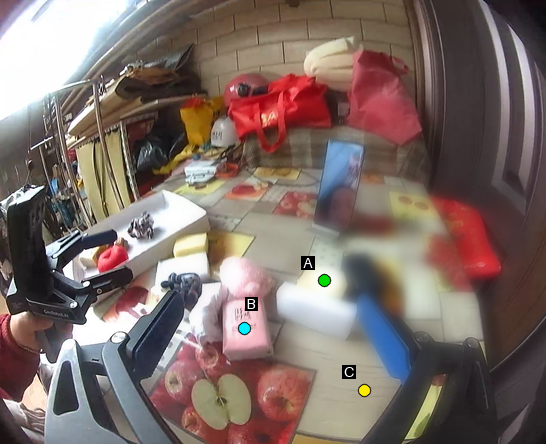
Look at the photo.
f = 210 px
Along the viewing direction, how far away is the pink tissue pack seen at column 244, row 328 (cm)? About 20.2 centimetres
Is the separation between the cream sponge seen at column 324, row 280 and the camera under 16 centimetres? No
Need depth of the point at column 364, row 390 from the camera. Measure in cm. About 15.0 centimetres
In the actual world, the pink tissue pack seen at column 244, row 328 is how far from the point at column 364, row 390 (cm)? About 14.4 centimetres
